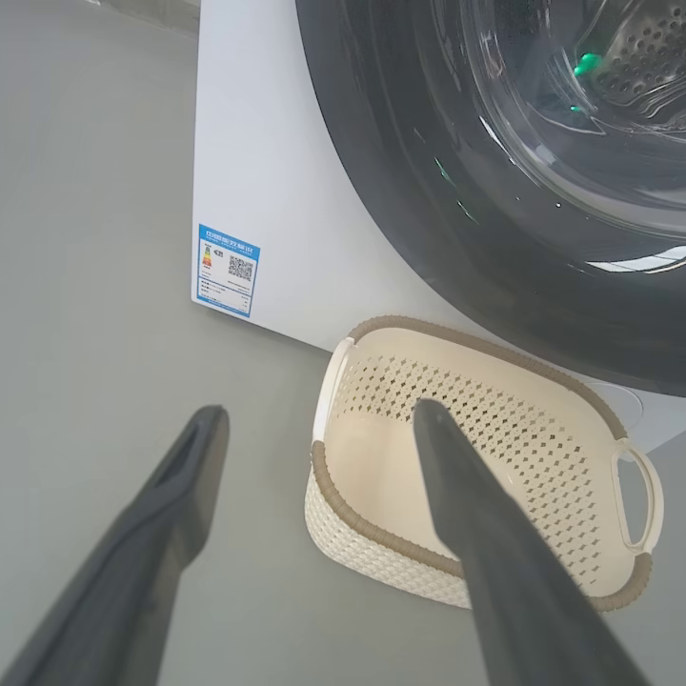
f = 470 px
**Question:** Is the width of the small blue label above 2.9 cm?
**Answer:** Yes

**Question:** which one is more distant the basket or the door
Reply in plain English.
**Answer:** Given the basket and the door, the farther one from the lens is the basket.

**Question:** Estimate the true distance between the door and the white washing machine. A rough figure will do. Reply in plain English.
**Answer:** The door and the white washing machine are 25 cm apart.

